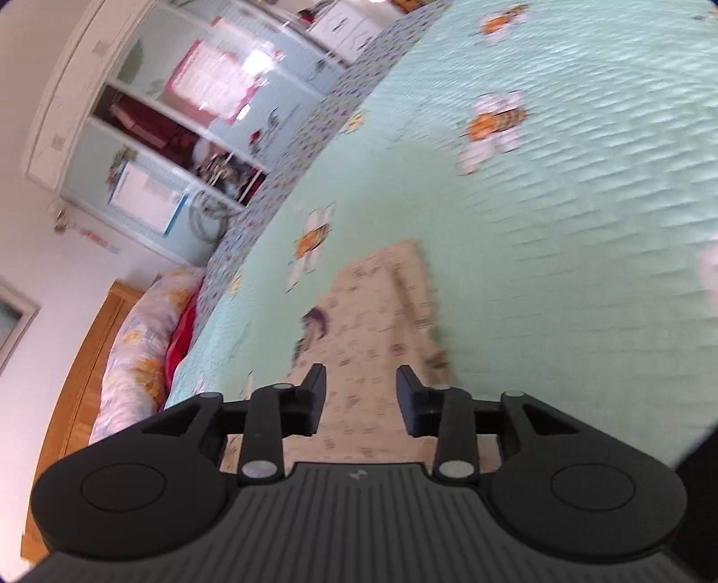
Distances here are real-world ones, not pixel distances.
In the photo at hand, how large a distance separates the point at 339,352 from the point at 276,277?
1.150 feet

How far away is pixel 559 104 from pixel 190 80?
2.445 m

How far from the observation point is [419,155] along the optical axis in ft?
1.392

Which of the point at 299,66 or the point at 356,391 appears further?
the point at 299,66

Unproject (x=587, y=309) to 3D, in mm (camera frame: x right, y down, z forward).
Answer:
(137, 9, 170)

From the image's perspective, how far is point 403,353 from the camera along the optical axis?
278mm

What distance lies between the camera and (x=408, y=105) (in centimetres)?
54.5

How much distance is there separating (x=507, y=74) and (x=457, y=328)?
347 mm

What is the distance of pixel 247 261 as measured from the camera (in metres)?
0.953

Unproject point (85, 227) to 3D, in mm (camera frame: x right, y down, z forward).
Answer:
(-2139, -514, 1905)

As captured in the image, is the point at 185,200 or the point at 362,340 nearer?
the point at 362,340

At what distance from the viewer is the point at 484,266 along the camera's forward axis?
25.3 cm

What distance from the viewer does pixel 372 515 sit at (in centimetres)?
4.6

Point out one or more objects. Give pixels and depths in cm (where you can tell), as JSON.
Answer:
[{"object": "red cloth", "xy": [180, 341], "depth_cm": 125.7}, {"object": "wooden headboard", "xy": [76, 386]}, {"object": "bedspread", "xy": [561, 224], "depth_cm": 20.7}]

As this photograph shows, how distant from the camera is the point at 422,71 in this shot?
23.01 inches

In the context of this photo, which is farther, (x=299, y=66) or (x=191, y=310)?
(x=299, y=66)

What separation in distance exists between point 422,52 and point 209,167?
2.117 metres

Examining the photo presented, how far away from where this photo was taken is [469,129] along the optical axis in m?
0.355
